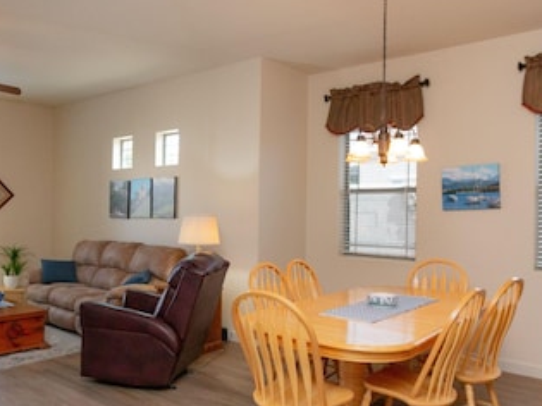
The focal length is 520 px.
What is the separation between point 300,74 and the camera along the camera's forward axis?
587 centimetres

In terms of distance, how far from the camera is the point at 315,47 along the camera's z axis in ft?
16.4

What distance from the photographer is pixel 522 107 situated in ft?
15.2

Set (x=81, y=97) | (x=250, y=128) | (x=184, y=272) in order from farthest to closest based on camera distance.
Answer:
1. (x=81, y=97)
2. (x=250, y=128)
3. (x=184, y=272)

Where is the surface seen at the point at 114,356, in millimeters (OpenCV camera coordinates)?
(-1220, 1190, 3933)

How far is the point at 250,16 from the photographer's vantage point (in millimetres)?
4226

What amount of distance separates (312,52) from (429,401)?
3.56 metres

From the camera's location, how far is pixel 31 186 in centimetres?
765

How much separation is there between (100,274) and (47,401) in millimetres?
2726

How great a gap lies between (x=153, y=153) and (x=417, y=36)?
3365mm

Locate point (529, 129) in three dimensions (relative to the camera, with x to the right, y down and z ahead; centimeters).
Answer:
(217, -62, 460)

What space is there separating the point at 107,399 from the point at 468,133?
382 cm

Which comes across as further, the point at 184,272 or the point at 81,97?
the point at 81,97

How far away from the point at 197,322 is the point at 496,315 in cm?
217

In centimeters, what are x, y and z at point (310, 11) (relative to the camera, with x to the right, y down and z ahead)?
(30, -150, 413)

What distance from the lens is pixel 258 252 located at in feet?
17.5

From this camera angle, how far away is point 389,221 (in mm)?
5389

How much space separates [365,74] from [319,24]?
1.28 meters

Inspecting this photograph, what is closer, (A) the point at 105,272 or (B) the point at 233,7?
(B) the point at 233,7

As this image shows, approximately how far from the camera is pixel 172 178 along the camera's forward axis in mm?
6196

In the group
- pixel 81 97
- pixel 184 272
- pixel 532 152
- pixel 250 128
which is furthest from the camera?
pixel 81 97

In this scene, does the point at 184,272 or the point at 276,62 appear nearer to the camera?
the point at 184,272

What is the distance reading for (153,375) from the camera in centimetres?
387
